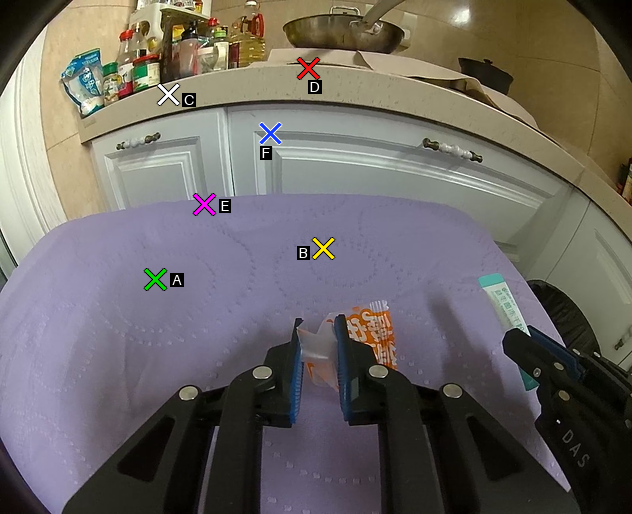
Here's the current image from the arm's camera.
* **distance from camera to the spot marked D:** 26.4 centimeters.
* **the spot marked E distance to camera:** 27.3 centimeters.
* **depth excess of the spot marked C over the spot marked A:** 10.0 centimeters.
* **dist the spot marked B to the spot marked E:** 16.9 centimeters.
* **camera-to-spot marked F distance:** 35.5 centimeters.
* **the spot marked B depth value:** 22.0 centimeters.
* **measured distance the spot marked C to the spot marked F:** 21.2 centimeters.
